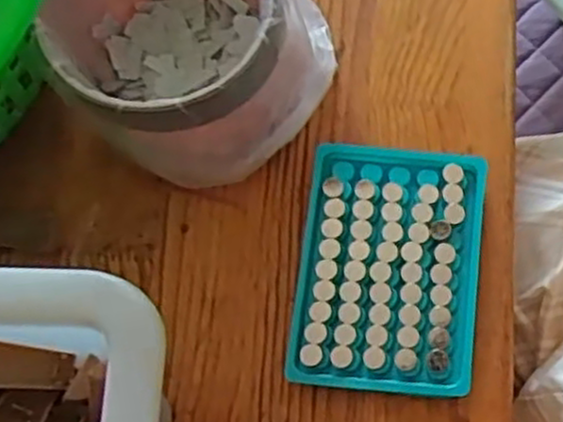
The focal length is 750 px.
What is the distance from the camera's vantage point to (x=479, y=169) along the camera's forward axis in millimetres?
407

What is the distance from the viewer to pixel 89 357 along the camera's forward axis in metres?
0.346

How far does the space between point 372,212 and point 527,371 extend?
14.1 centimetres

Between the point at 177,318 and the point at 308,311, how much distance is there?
0.073 metres

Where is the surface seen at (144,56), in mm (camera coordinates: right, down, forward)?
(-71, -85, 455)

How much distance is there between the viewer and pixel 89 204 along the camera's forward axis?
1.470 ft

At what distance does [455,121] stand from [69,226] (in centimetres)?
22.2

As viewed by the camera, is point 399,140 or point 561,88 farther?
point 561,88

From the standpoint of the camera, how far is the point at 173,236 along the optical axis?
0.437 m

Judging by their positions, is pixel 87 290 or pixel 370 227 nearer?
pixel 87 290

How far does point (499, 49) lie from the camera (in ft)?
1.447

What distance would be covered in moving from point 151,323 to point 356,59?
222mm

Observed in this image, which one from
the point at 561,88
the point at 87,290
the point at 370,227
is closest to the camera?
the point at 87,290

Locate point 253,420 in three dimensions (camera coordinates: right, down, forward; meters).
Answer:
(-0.013, 0.109, 0.394)

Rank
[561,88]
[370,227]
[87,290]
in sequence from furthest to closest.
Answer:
[561,88]
[370,227]
[87,290]

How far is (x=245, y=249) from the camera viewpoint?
0.427 m

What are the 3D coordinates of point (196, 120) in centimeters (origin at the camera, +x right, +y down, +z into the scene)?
(-3.7, -4.3, 38.0)

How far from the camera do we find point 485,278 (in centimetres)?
39.4

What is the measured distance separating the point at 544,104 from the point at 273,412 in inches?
11.88

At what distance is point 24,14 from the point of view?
0.364 m

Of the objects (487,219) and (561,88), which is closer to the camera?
(487,219)

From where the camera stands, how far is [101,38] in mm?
459

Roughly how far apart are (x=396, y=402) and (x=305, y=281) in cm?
8.1
